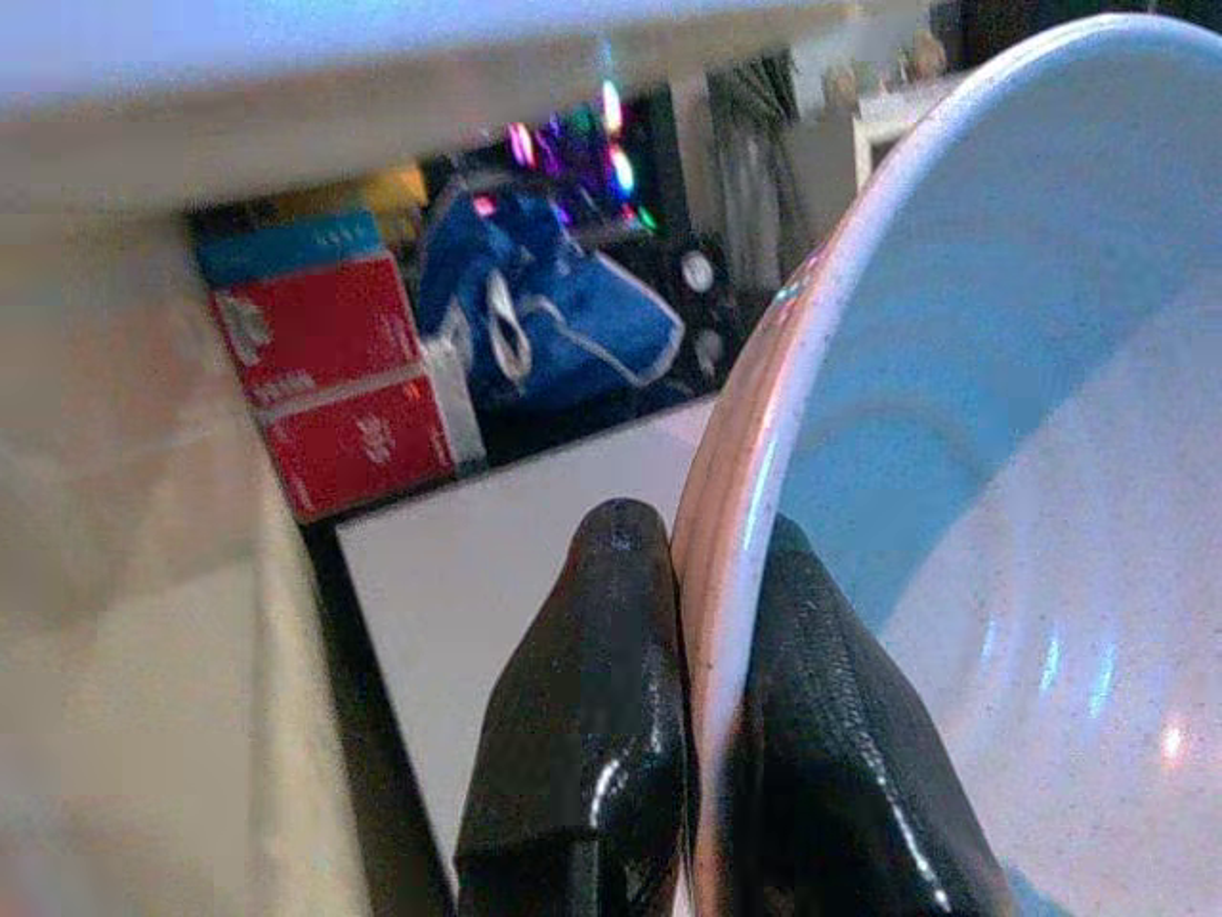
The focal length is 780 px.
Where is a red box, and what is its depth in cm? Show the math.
Location: (350, 449)
Edge pixels: (344, 397), (374, 498)
Apparent size = sqrt((374 - 344)^2 + (498 - 397)^2) = 105 px
Real size: about 10.2 cm
Depth = focal length * real size / apparent size = 780 * 10.2 / 105 = 75.8 cm
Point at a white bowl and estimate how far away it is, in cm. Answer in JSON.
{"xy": [974, 396], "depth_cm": 14.2}
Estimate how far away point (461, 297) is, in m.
0.820
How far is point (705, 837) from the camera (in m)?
0.065
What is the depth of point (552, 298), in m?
0.862
